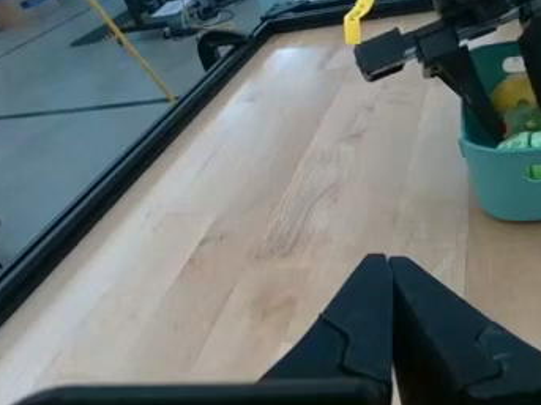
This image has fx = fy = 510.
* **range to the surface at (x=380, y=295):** 0.084 metres
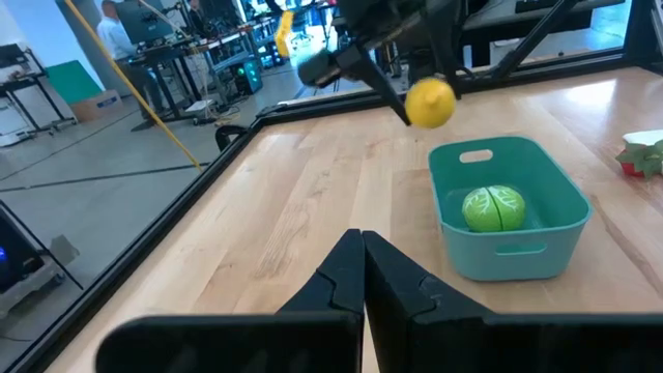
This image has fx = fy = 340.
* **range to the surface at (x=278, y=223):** 0.414 metres
